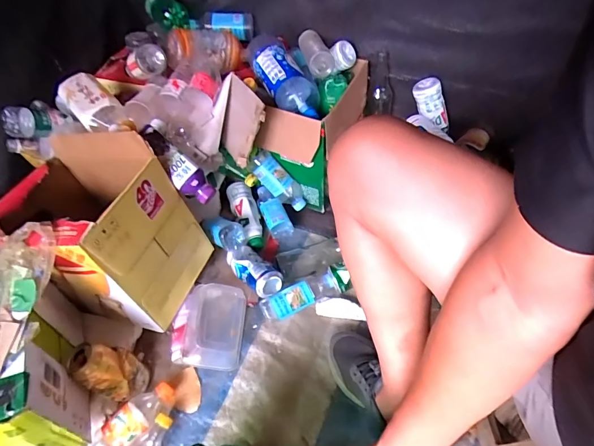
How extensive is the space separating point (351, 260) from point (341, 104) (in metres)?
0.486

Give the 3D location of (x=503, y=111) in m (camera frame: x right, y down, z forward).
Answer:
(0.486, -0.261, 0.877)

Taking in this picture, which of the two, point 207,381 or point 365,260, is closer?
point 365,260

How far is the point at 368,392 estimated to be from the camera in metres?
0.614

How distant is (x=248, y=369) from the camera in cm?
73.7

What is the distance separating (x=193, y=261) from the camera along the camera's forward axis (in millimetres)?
794

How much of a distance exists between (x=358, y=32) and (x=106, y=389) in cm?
92.5

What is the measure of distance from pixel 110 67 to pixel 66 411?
821mm

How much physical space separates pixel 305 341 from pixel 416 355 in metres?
0.312

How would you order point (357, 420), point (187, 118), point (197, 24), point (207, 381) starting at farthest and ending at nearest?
point (197, 24) → point (187, 118) → point (207, 381) → point (357, 420)

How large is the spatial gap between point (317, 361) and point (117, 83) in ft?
2.722

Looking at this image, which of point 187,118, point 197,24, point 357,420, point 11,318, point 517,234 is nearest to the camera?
point 517,234

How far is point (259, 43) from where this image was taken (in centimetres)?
82.0

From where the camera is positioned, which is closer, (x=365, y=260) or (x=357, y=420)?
(x=365, y=260)

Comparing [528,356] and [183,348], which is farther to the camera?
[183,348]

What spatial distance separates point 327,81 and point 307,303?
49.6 centimetres

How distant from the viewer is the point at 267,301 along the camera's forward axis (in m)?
0.774

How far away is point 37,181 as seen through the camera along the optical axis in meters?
0.744

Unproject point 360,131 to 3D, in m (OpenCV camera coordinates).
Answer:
(0.072, -0.104, 0.424)

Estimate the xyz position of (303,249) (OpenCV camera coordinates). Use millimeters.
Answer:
(15, 62, 854)

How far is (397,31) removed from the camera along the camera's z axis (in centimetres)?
84.5

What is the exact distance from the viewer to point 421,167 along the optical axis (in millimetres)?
416

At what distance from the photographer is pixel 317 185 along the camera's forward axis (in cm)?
90.6
